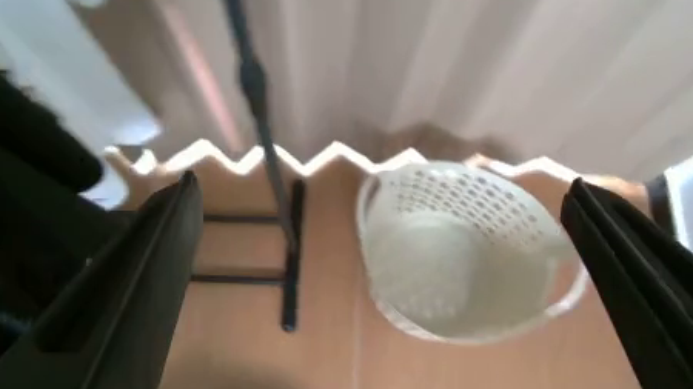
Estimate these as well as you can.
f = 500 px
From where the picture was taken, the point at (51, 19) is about 2.3 ft away.
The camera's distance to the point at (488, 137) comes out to 4.2 ft.
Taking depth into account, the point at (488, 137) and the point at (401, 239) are 1.1 ft apart.
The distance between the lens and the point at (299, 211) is 4.6 ft.
